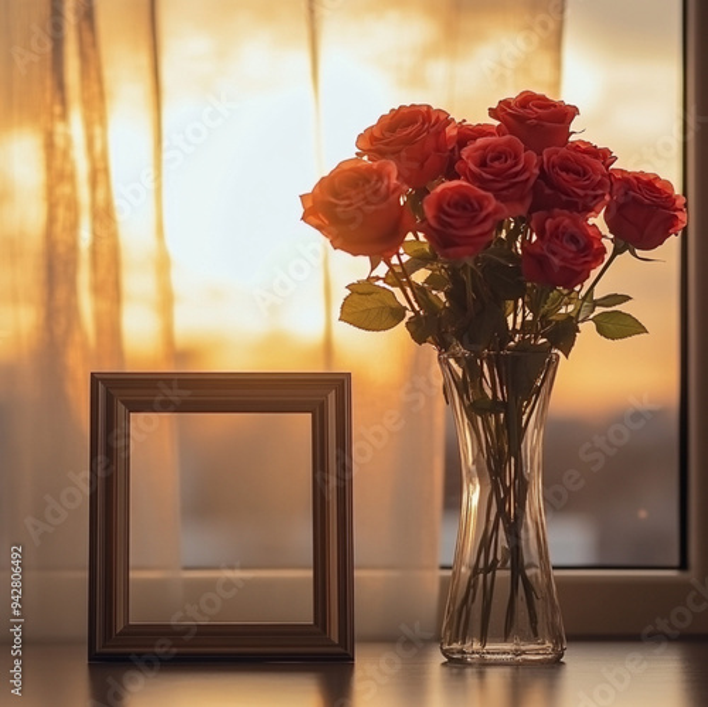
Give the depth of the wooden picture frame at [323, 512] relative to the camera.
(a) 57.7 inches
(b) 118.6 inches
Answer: (a)
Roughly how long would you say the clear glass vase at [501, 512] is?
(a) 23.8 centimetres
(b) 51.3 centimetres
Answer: (a)
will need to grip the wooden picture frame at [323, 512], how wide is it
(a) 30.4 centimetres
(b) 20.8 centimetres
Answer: (b)
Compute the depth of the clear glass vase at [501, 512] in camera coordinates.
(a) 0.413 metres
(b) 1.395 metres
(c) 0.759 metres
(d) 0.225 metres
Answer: (b)
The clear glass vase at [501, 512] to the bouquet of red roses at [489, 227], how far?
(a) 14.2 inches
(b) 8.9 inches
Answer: (b)
